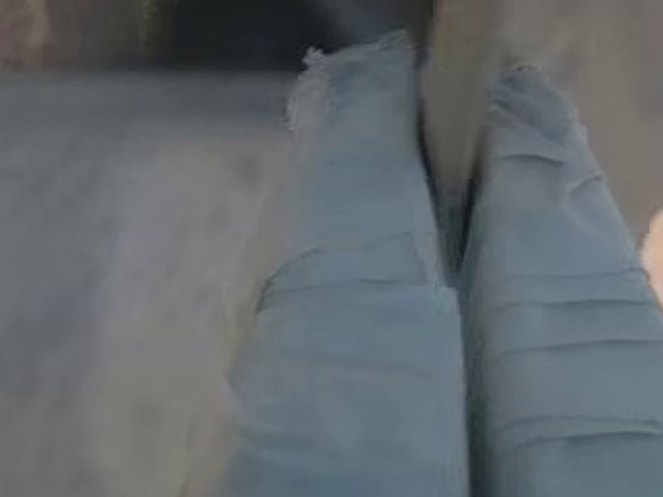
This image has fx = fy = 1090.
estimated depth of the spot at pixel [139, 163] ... 16.3 cm
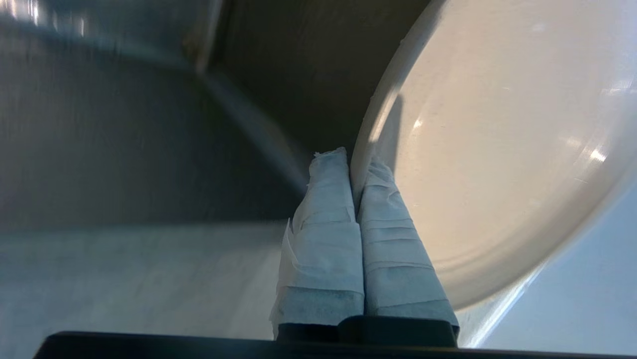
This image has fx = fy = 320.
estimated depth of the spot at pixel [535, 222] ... 22.1 cm
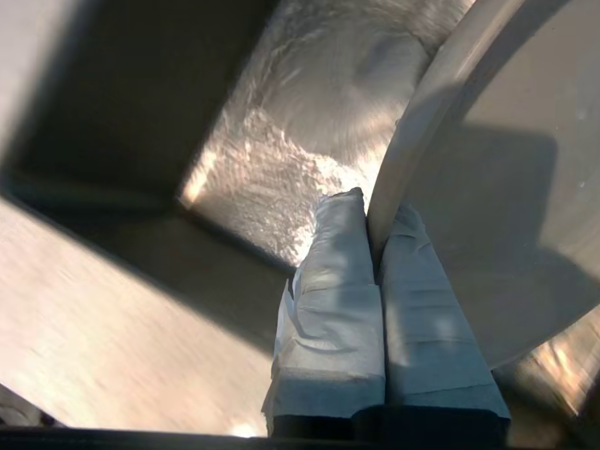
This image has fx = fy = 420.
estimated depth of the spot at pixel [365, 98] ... 45.3 cm
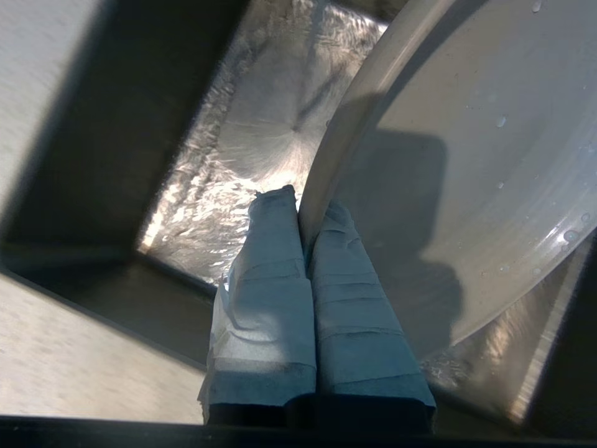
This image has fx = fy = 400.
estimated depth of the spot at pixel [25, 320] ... 23.7 cm
